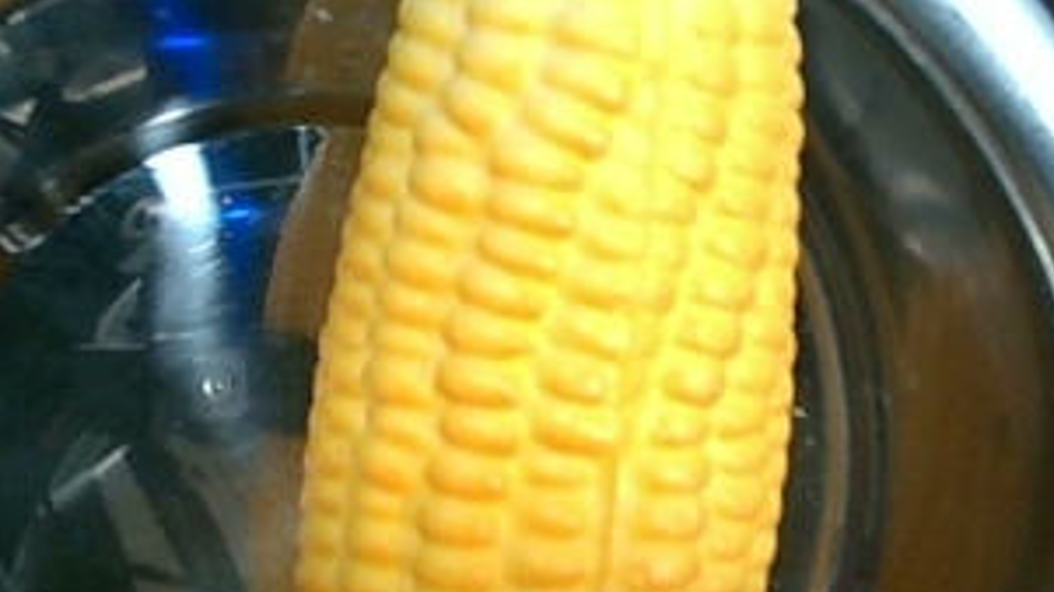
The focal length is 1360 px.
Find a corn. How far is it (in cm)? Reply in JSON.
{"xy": [555, 348], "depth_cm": 11.5}
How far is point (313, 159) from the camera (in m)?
0.222
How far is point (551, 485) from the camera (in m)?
0.115
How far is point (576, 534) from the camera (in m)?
0.116
